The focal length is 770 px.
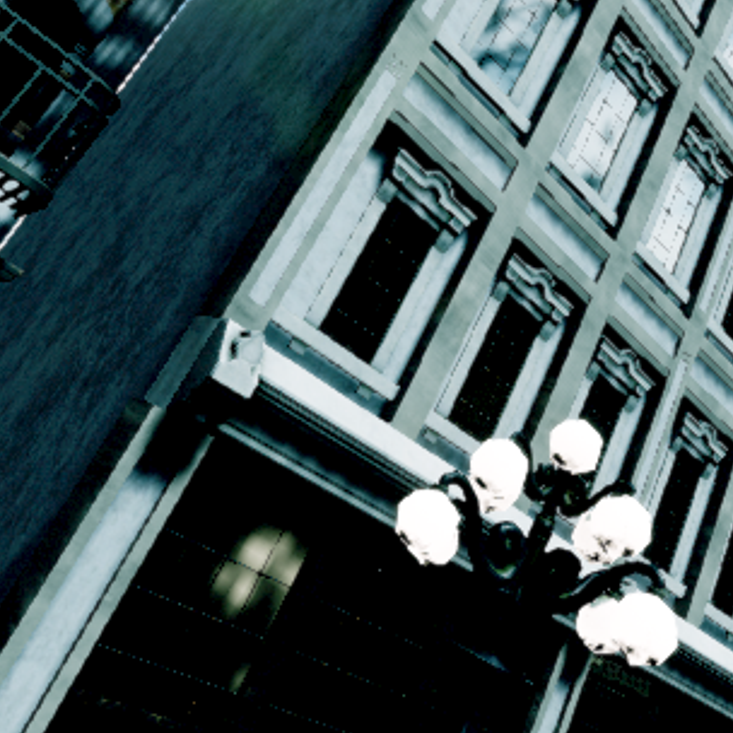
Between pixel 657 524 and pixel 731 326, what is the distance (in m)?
2.78

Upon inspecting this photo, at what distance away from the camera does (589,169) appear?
805 centimetres

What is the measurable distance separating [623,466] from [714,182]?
3.77 metres

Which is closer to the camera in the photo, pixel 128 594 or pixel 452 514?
pixel 452 514

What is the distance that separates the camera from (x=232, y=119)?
9.11 m

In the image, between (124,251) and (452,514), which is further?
(124,251)

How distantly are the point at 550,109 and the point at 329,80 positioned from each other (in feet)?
7.34

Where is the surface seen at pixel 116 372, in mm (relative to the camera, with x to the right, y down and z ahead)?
(-2185, 0, 7081)

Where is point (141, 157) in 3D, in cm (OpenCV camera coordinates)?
(-349, -331, 1197)

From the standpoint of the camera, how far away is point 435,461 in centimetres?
679

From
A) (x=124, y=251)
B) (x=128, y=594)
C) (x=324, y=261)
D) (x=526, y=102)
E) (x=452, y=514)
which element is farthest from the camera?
(x=124, y=251)

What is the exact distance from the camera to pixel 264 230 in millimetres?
6055

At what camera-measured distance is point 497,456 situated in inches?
128

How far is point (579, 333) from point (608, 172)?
1895mm

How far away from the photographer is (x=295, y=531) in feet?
21.2

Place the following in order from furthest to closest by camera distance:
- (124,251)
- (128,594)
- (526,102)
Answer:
(124,251) > (526,102) > (128,594)

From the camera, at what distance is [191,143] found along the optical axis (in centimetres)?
998

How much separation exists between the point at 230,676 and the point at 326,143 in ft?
13.6

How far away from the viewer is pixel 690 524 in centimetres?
945

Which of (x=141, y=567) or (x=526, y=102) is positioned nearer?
(x=141, y=567)

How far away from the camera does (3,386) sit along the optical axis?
10.0 meters

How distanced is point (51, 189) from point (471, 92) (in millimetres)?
3902

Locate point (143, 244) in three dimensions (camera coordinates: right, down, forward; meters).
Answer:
(-2.52, -1.44, 8.89)
